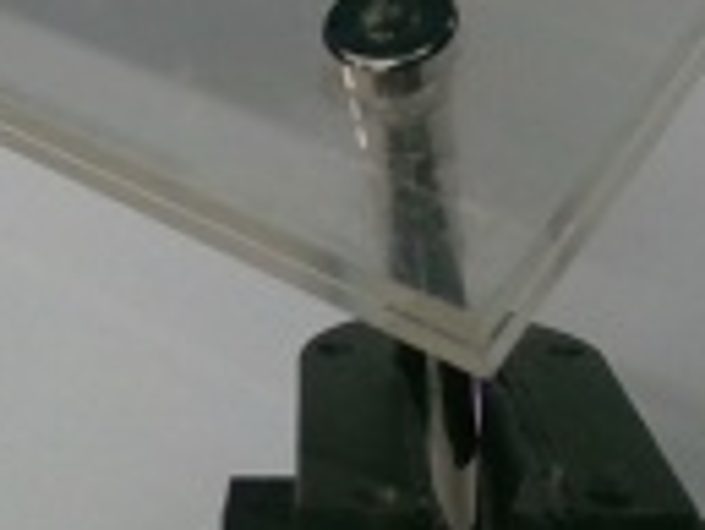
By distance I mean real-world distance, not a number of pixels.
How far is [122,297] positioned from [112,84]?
0.124ft

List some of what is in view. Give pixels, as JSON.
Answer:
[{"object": "thin pin", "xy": [401, 73]}]

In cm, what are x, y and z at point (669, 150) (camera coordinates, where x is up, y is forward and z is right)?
(1.3, 13.7, 3.6)

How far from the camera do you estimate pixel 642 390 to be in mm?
128

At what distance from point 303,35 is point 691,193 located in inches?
2.35

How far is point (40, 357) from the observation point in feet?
0.494

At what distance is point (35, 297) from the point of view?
0.155 metres

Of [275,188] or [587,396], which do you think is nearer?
[587,396]

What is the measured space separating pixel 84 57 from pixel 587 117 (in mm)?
78

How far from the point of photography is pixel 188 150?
0.164 meters

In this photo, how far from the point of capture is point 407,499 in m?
0.076

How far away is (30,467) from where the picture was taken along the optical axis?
0.143 metres

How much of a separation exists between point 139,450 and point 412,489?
70mm

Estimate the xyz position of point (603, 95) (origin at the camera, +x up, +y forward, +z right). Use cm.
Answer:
(2.0, 14.1, 2.9)

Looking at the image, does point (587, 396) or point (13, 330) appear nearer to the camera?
point (587, 396)

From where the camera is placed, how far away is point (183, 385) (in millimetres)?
143

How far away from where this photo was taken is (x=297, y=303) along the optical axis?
141 mm
